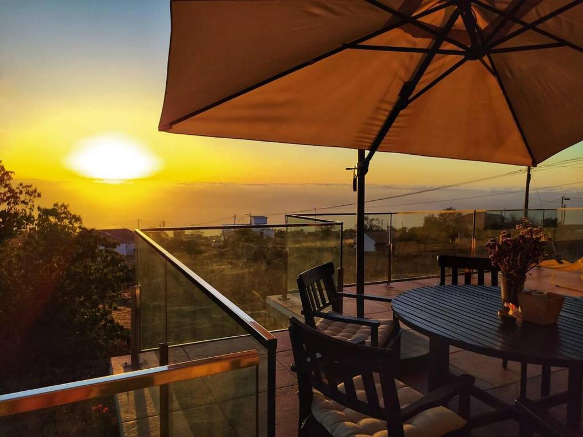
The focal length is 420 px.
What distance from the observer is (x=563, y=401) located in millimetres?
2375

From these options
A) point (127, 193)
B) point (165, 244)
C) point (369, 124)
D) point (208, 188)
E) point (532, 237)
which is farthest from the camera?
point (208, 188)

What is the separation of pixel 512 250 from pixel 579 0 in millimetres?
1279

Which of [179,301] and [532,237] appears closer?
[532,237]

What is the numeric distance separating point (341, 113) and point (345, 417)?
6.81 ft

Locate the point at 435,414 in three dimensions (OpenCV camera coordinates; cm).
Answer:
(60, 82, 173)

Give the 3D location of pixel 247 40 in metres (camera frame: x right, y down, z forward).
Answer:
(-0.22, -0.91, 2.12)

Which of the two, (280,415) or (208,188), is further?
(208,188)

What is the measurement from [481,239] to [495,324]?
6071mm

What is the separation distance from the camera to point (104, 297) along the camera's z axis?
16297 millimetres

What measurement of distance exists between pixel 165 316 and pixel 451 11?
2889 mm

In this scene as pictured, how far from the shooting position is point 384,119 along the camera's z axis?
10.7 ft

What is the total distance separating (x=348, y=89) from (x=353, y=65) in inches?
6.9

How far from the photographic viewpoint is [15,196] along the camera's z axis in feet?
50.6

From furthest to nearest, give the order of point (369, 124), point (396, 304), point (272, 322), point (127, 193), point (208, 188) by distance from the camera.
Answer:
point (208, 188) > point (127, 193) > point (272, 322) > point (369, 124) > point (396, 304)

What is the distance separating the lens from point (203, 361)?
107 centimetres

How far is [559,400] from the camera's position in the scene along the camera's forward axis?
7.79 ft

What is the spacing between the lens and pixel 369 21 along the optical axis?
2.40 metres

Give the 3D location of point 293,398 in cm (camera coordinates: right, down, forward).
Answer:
(1, 122, 281)

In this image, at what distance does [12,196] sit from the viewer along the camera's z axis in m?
15.4

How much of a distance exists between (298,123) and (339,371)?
1.75 m

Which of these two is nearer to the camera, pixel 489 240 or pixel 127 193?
pixel 489 240

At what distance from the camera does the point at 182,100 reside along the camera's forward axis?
2193mm
